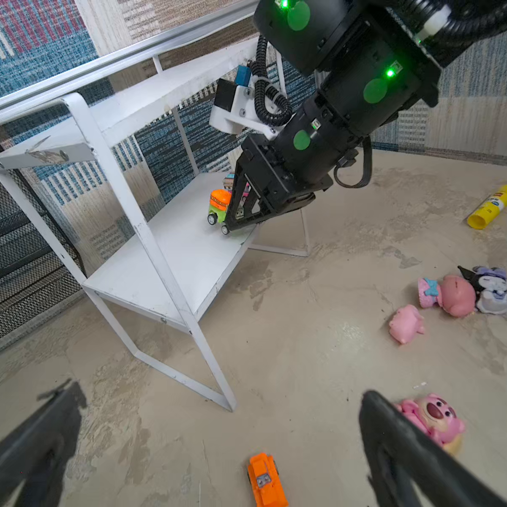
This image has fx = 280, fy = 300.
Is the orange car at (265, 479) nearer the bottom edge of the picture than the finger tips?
Yes.
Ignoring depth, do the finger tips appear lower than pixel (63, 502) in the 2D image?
No.
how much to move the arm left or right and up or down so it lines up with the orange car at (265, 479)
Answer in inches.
For the TCP to aim directly at the orange car at (265, 479), the required in-plane correction is 1.9 in to the right and 9.1 in down.
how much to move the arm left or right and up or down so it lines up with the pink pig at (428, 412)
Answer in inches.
For the TCP to aim directly at the pink pig at (428, 412), the required in-plane correction is 7.9 in to the right and 6.5 in down.
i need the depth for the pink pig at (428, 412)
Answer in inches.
The distance from the camera to the pink pig at (428, 412) is 10.5 in.
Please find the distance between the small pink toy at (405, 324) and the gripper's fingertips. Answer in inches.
Distance from the fingertips to the small pink toy at (405, 324): 13.5 in.
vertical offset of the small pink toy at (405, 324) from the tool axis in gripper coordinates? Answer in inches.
The TCP, moving up or down in the gripper's frame to center on the small pink toy at (405, 324), needs to go 5.9 in down.
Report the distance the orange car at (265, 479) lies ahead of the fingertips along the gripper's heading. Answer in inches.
In the pointing direction, the distance still to close between the jaws and the orange car at (265, 479) is 3.6 in.
